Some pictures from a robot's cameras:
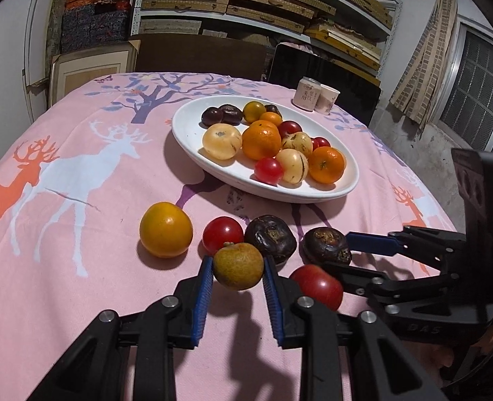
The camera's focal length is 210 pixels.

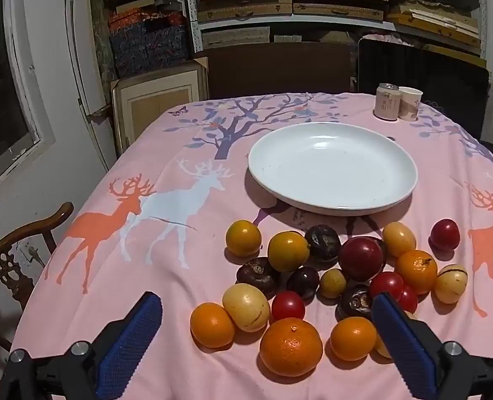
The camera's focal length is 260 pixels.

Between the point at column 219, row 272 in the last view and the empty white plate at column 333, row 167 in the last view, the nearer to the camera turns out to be the point at column 219, row 272 in the last view.
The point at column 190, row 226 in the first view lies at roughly 139 mm from the camera.
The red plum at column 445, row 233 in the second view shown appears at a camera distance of 225 mm.
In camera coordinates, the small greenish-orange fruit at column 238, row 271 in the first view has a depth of 102 mm.
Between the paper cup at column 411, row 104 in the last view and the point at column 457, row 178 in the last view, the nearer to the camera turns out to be the point at column 457, row 178 in the last view.
